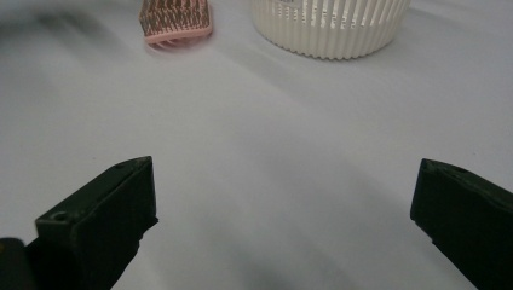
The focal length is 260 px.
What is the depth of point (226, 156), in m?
0.18
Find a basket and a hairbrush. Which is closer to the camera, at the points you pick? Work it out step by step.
Basket: pixel (334, 29), depth ≈ 20.9 cm
Hairbrush: pixel (173, 19), depth ≈ 27.9 cm
Depths: 20.9 < 27.9
Closer: basket
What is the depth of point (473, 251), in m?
0.07
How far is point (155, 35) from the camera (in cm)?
26.7
